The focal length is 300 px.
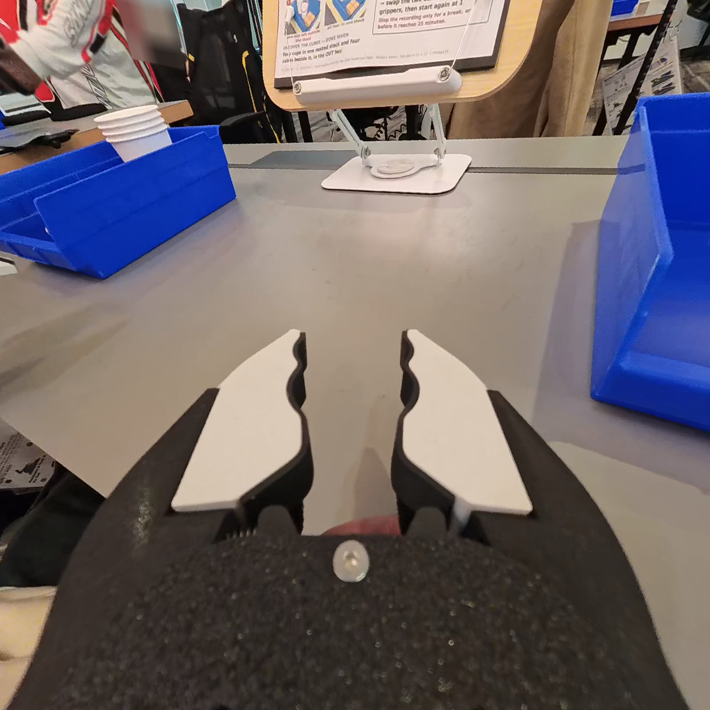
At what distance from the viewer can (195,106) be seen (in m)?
1.603

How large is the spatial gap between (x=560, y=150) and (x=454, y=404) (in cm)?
61.1

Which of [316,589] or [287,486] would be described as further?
[287,486]

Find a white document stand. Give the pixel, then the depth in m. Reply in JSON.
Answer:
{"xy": [395, 173], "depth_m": 0.485}

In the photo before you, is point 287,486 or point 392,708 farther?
point 287,486

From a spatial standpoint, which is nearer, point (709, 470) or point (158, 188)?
point (709, 470)

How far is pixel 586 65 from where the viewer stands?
1106mm

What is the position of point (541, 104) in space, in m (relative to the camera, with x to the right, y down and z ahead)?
(0.784, -1.050, 1.250)

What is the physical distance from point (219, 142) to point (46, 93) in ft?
3.469

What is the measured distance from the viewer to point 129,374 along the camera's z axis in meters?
0.262

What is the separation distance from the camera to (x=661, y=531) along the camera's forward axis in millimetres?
141

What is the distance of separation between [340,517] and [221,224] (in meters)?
0.460

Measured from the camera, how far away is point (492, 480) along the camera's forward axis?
0.217ft

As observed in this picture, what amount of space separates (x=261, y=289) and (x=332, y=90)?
0.883 feet

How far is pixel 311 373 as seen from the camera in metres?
0.236

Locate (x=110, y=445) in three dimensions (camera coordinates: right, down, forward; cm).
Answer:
(-17.6, 6.5, 21.4)

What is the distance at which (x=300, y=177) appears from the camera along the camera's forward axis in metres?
0.562

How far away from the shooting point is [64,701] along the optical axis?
36mm
